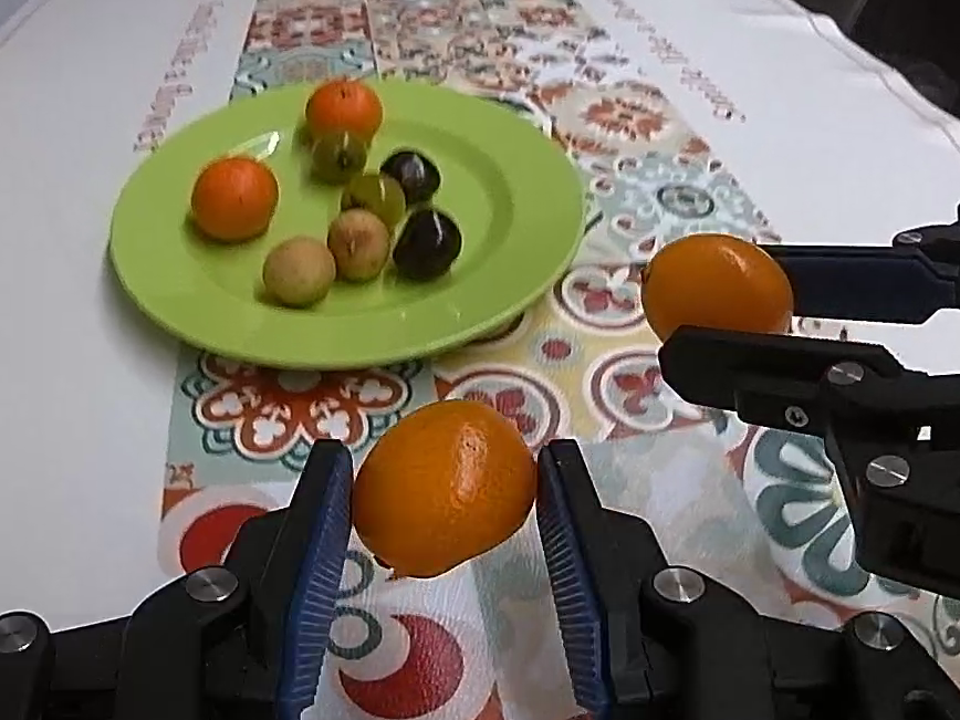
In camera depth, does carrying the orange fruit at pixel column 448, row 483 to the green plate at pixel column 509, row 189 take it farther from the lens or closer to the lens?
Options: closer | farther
farther

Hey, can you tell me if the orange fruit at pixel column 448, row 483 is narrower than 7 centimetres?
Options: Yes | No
Yes

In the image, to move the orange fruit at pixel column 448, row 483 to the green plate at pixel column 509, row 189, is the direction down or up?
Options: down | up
up

